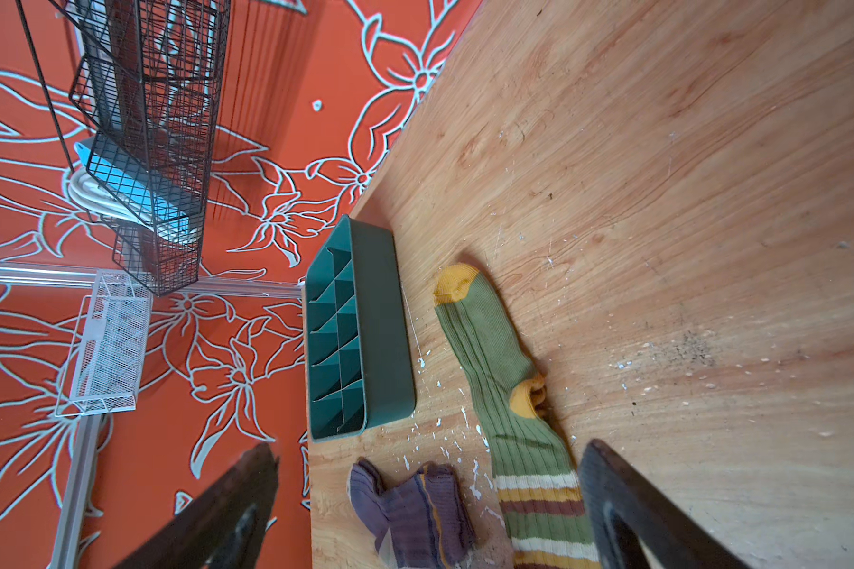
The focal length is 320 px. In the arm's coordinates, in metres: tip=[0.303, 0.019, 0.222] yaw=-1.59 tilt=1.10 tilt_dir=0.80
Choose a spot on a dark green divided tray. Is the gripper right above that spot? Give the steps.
Dark green divided tray: at (380, 321)
Spot straight below the gripper: (679, 391)
Gap right in the image ≈ -0.332 m
Gap up in the image ≈ 0.059 m
Image right, in the arm's axes = (cos(yaw), sin(yaw)) = (cos(-1.59), sin(-1.59)) = (-0.019, -1.000)
Image up, in the arm's axes = (-sin(yaw), cos(yaw)) = (1.000, -0.019)
Move = gap right × image right + gap up × image up = -0.332 × (-0.019, -1.000) + 0.059 × (1.000, -0.019) = (0.065, 0.331) m
Target = tip + move = (0.303, 0.019) + (0.065, 0.331) = (0.368, 0.350) m
Length of the move = √(0.065² + 0.331²) = 0.337 m
Lined up (within 0.02 m)? 0.337 ≥ 0.02, so no
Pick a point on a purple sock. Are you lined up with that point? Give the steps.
Purple sock: at (413, 508)
Spot straight below the gripper: (679, 391)
Gap right in the image ≈ -0.309 m
Gap up in the image ≈ -0.172 m
Image right, in the arm's axes = (cos(yaw), sin(yaw)) = (cos(-1.59), sin(-1.59)) = (-0.019, -1.000)
Image up, in the arm's axes = (-sin(yaw), cos(yaw)) = (1.000, -0.019)
Move = gap right × image right + gap up × image up = -0.309 × (-0.019, -1.000) + (-0.172) × (1.000, -0.019) = (-0.166, 0.312) m
Target = tip + move = (0.303, 0.019) + (-0.166, 0.312) = (0.137, 0.331) m
Length of the move = √((-0.166)² + 0.312²) = 0.353 m
Lined up (within 0.02 m)? 0.353 ≥ 0.02, so no
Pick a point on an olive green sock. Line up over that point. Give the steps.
Olive green sock: at (498, 359)
Spot straight below the gripper: (679, 391)
Gap right in the image ≈ -0.153 m
Gap up in the image ≈ 0.014 m
Image right, in the arm's axes = (cos(yaw), sin(yaw)) = (cos(-1.59), sin(-1.59)) = (-0.019, -1.000)
Image up, in the arm's axes = (-sin(yaw), cos(yaw)) = (1.000, -0.019)
Move = gap right × image right + gap up × image up = -0.153 × (-0.019, -1.000) + 0.014 × (1.000, -0.019) = (0.017, 0.153) m
Target = tip + move = (0.303, 0.019) + (0.017, 0.153) = (0.320, 0.172) m
Length of the move = √(0.017² + 0.153²) = 0.154 m
Lined up before moving (within 0.02 m)? 0.154 ≥ 0.02, so no
